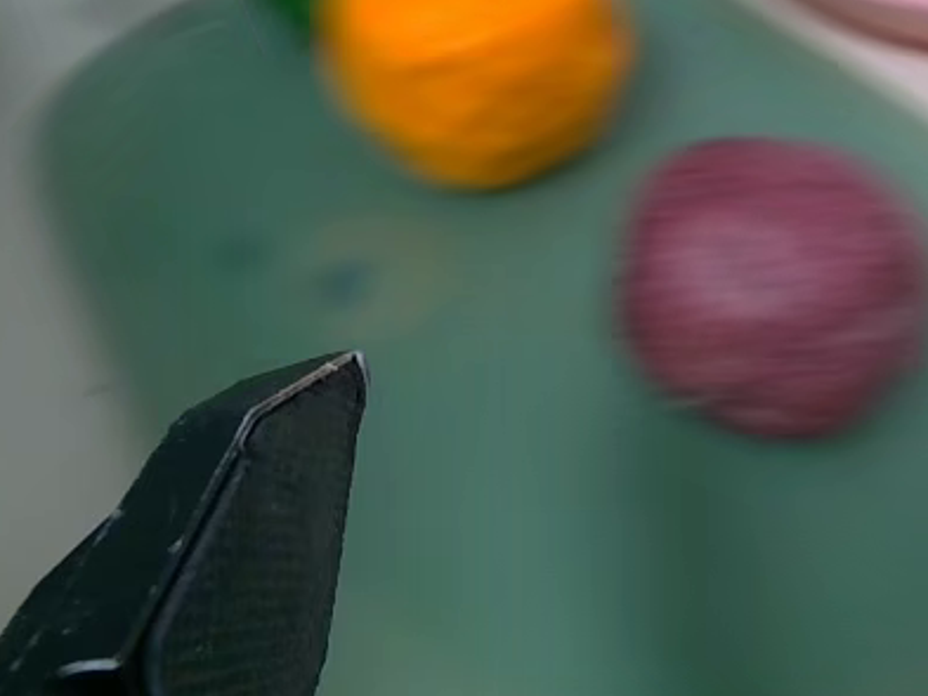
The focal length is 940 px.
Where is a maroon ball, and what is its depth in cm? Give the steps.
Pixel: (778, 267)
Edge pixels: (775, 140), (775, 435)
Apparent size = 435 - 140 = 295 px
Physical size ~ 5.6 cm
Depth = focal length * physical size / apparent size = 940 * 5.6 / 295 = 17.8 cm
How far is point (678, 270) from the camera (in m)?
0.169
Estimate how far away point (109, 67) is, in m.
0.303
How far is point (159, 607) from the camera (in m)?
0.058
